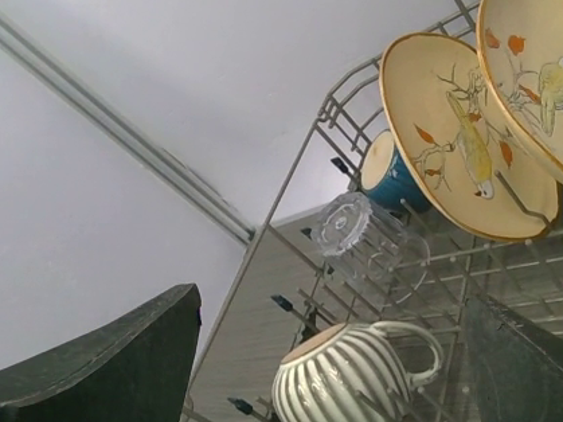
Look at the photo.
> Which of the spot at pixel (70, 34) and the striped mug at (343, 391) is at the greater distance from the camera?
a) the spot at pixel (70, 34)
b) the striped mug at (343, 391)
a) the spot at pixel (70, 34)
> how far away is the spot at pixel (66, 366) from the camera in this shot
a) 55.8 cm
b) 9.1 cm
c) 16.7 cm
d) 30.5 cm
b) 9.1 cm
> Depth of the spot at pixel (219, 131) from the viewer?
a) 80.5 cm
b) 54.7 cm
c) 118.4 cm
a) 80.5 cm
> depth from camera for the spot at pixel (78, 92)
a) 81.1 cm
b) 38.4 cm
a) 81.1 cm
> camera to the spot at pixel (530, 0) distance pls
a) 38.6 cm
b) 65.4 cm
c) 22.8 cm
a) 38.6 cm
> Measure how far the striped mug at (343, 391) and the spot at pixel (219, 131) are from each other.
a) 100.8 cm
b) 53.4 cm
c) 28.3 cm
b) 53.4 cm
